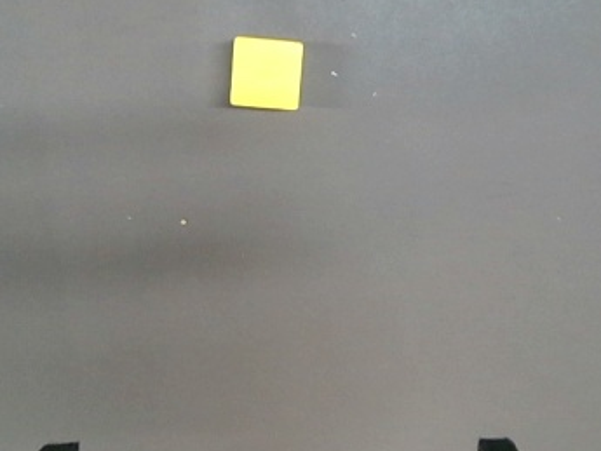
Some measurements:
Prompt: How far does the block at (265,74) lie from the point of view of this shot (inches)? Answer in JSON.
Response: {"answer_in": 19}

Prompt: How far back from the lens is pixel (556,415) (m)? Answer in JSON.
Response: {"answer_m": 0.60}

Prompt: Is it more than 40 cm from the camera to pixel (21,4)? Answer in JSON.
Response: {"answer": true}

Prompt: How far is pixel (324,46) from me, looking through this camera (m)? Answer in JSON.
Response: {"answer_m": 0.52}

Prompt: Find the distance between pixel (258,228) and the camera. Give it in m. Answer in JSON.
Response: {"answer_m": 0.56}

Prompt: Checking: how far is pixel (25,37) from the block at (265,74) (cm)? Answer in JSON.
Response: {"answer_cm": 20}

